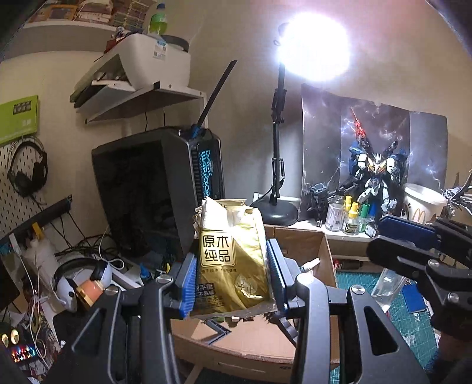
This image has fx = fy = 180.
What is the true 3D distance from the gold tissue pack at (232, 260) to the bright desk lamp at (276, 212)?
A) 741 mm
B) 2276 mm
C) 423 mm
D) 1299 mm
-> C
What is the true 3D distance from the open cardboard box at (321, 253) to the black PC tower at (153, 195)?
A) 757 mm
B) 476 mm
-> B
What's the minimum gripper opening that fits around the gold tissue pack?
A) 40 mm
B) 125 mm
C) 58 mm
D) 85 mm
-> A
